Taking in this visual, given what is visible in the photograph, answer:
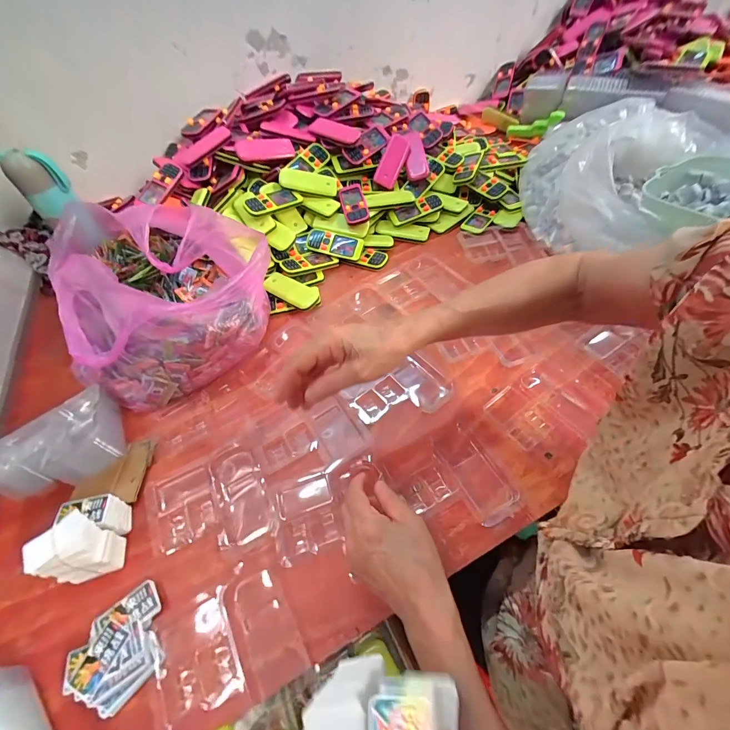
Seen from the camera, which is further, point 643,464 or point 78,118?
point 78,118

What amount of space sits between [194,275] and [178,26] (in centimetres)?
47.4

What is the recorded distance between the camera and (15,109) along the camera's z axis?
622 mm

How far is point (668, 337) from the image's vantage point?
231mm

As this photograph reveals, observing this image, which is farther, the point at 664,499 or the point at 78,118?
the point at 78,118

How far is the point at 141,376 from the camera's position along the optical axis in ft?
1.499

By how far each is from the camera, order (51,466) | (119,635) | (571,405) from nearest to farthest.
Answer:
(119,635) → (51,466) → (571,405)

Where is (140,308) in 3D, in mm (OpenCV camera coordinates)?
(-285, -72, 436)

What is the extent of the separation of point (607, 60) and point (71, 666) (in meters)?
1.426

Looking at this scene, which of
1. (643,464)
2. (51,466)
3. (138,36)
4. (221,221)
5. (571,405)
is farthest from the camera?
(138,36)

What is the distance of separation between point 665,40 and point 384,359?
3.894ft

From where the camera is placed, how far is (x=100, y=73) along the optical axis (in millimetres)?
685

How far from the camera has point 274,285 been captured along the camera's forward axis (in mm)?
587

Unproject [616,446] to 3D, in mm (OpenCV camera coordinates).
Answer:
(211, 69, 288)

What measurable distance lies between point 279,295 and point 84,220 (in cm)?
38.2

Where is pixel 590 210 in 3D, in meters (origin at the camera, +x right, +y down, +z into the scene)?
(0.349, -0.239, 0.530)

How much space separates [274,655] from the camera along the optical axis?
1.038 ft

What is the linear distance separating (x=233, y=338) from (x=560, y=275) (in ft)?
1.309

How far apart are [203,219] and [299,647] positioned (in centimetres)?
53.9

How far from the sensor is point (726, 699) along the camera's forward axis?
114 mm

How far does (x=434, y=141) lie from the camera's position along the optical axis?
71.5 centimetres

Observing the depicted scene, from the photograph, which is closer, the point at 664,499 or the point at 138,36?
the point at 664,499

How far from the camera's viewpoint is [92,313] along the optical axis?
475 millimetres
